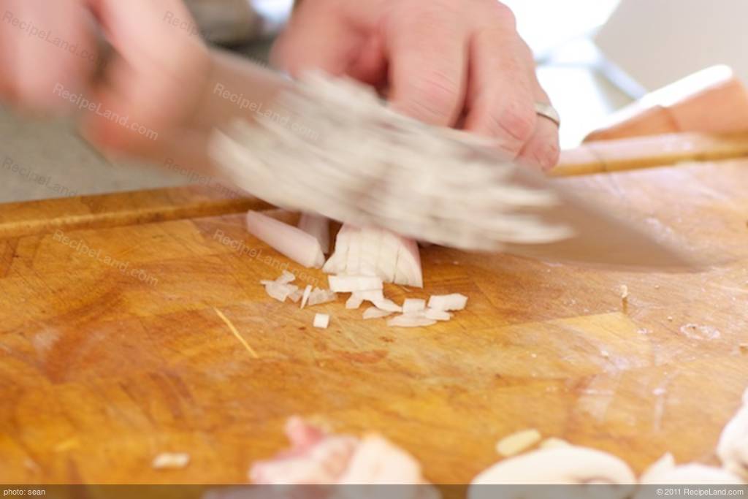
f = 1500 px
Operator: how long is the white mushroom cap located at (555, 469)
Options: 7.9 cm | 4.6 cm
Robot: 4.6 cm
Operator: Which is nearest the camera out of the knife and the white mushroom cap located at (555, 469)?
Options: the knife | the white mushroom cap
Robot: the white mushroom cap
